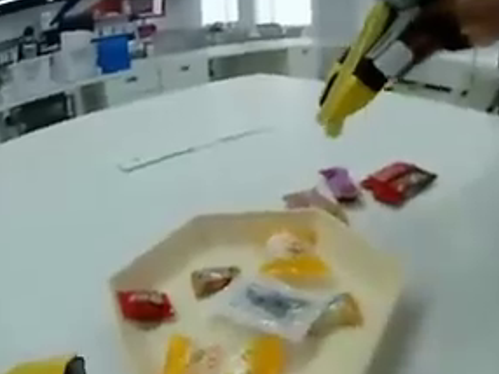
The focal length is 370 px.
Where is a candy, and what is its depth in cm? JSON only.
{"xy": [211, 278], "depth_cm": 29.2}
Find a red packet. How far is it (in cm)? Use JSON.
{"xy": [398, 180], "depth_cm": 43.5}
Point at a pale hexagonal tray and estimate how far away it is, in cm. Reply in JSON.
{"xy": [328, 366], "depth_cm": 22.0}
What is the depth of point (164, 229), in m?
0.389
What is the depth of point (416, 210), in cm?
40.3
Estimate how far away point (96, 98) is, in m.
2.304
